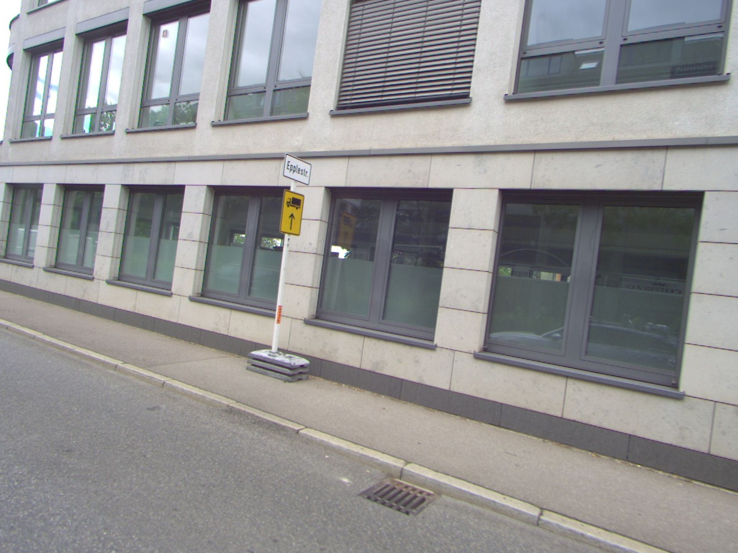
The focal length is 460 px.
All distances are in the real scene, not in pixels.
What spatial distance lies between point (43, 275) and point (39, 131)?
3879 millimetres

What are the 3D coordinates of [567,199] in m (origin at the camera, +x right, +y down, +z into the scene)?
(2.37, -0.88, 5.50)

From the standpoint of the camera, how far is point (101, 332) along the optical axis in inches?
324

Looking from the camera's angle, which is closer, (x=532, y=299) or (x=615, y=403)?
(x=615, y=403)

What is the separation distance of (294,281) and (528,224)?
4.54 meters

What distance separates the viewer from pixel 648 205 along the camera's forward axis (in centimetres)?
509

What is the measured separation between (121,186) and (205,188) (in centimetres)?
268

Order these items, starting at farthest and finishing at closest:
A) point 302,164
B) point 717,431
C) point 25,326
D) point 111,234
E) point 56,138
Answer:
point 56,138 → point 111,234 → point 25,326 → point 302,164 → point 717,431

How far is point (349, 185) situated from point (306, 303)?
6.01ft

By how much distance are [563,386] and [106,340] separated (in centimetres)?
695

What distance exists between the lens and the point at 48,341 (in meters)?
7.22

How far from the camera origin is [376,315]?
21.9ft

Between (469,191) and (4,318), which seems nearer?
(469,191)

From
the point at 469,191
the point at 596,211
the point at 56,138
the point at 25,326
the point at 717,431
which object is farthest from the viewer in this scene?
the point at 56,138

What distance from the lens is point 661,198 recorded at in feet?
16.4

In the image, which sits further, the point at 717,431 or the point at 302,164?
the point at 302,164

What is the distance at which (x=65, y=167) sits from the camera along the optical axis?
11155 mm

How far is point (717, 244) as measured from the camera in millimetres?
4549

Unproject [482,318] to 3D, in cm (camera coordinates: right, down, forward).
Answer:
(141, 50, 571)

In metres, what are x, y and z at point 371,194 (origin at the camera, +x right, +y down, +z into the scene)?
(0.04, -1.17, 6.90)

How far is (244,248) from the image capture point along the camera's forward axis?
29.0 feet

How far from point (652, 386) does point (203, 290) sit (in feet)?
23.8

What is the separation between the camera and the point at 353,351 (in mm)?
6623
